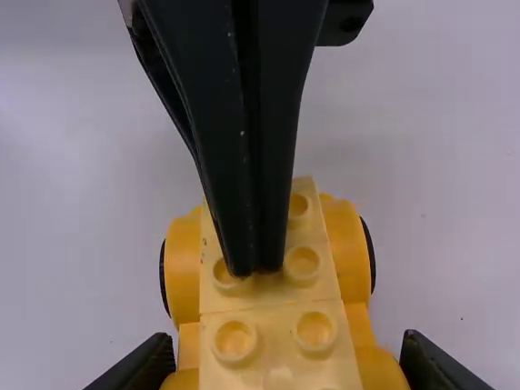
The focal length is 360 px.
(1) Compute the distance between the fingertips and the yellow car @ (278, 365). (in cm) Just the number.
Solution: 2
